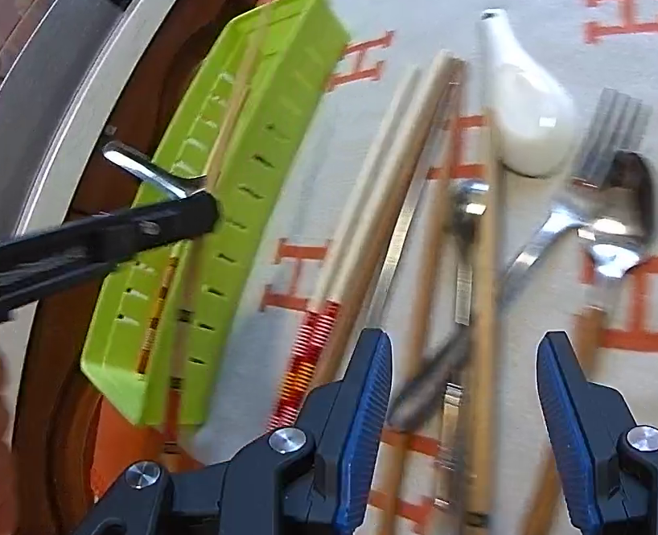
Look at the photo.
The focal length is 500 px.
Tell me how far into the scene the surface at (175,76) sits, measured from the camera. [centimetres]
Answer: 55.9 cm
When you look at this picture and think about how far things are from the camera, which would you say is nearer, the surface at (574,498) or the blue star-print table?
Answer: blue star-print table not found
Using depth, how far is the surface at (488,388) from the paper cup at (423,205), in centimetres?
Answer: not found
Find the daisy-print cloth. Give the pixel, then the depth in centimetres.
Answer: daisy-print cloth not visible
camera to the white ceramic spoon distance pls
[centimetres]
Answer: 19.0 cm
